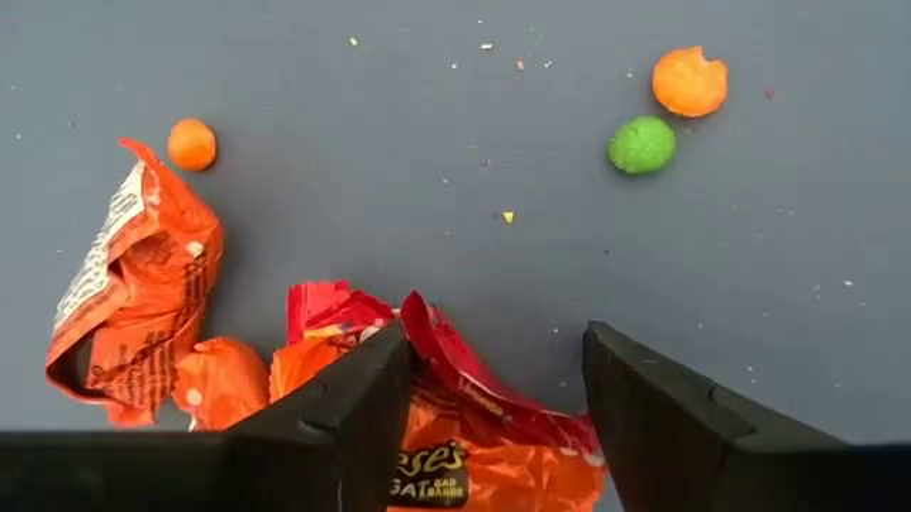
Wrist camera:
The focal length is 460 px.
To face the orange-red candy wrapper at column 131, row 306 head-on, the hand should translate 91 millimeters to the left and 5 millimeters up.
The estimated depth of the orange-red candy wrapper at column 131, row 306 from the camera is 112 millimeters.
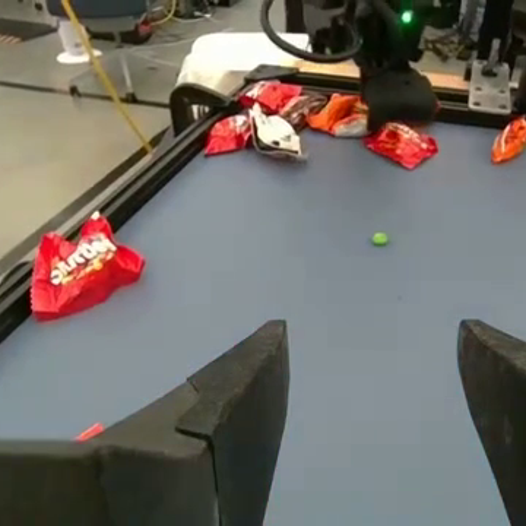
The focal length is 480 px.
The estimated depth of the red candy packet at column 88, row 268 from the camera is 331 millimeters.
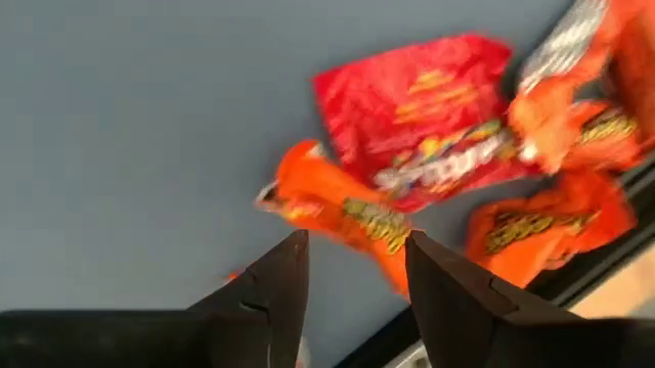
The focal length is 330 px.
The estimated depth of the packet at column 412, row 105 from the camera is 119 millimeters.
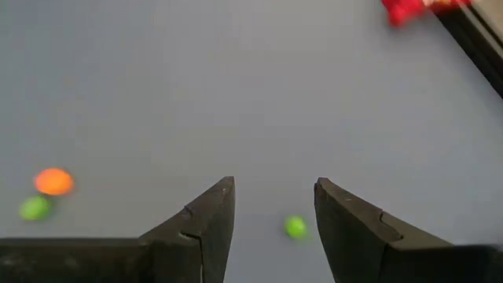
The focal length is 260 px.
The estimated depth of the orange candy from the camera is 154 millimeters.
